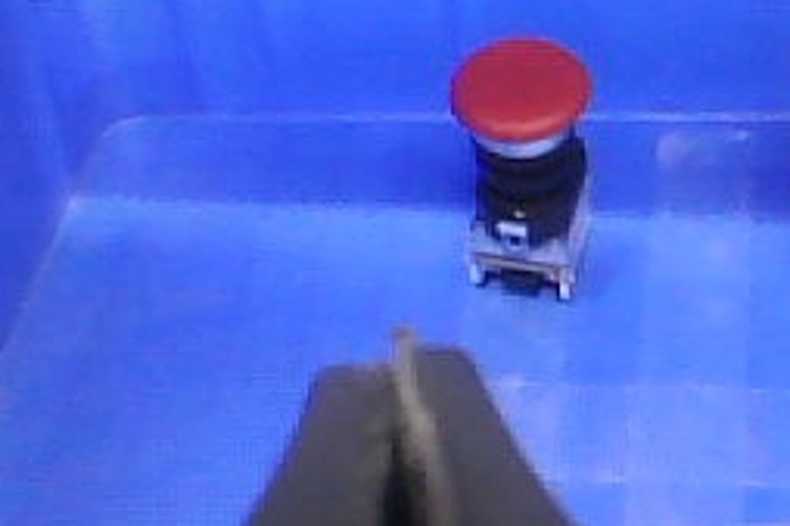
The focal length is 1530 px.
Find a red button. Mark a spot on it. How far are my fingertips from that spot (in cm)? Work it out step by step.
Where the fingertips would meet: at (406, 475), depth ≈ 11.7 cm
Red button: at (524, 88), depth ≈ 41.8 cm
Forward = object depth − fingertip depth = 41.8 − 11.7 = 30.1 cm
Right of the fingertips ≈ 4.0 cm
Down from the fingertips ≈ -2.3 cm
Distance = √(forward² + right² + down²) = √(30.1² + 4.0² + (-2.3)²) = 30.5 cm
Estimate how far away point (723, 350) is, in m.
0.434
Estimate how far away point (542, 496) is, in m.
0.092
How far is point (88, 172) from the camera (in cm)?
52.1
